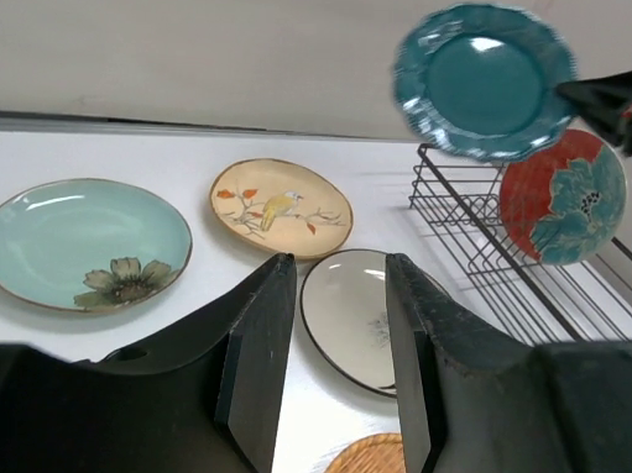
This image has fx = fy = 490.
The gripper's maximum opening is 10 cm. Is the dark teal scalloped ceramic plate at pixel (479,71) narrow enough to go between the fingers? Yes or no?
No.
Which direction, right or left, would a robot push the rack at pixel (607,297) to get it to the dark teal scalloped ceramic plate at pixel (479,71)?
left
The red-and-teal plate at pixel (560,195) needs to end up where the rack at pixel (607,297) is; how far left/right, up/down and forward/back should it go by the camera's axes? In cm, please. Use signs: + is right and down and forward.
10.4, 17.0, 5.6
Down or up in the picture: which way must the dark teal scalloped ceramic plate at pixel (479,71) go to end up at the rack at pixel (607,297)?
down
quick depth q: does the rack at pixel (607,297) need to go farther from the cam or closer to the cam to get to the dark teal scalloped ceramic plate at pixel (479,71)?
closer
